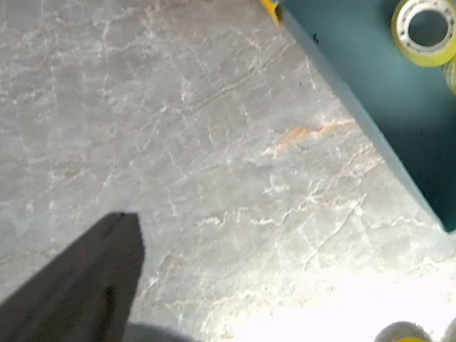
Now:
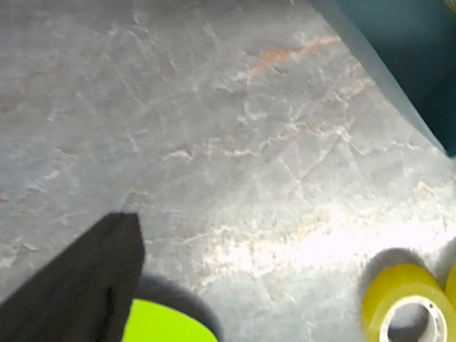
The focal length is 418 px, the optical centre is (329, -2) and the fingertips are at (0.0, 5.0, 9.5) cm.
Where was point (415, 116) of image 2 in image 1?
[417, 193]
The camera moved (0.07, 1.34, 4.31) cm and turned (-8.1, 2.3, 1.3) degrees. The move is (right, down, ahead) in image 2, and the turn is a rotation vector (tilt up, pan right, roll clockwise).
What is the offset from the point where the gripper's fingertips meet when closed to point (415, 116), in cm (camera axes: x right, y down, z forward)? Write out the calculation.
Match in image 1: (417, 193)
Lens distortion: small
Without the rotation = (417, 193) rotated by (8.1, -2.3, -1.3) degrees = (399, 122)
Parallax in x = 399 - 415 = -16 px
Pixels from centre = 399 - 329 = 70 px
Depth = (focal length * move right - pixels from centre * move ahead) / parallax = (418 * 0.07 - 70 * 4.31) / (-16) = (29.26 - 301.7) / (-16) = -272.44 / (-16) = 17.0 cm
Right of the camera ≈ 3.5 cm
Down from the camera ≈ 4.5 cm
From the fingertips = (right, down, depth) - fingertips = (3.5, 4.5, 17.0) - (0.0, 5.0, 9.5) = (3.5, -0.5, 7.5) cm
Between the fingers? no
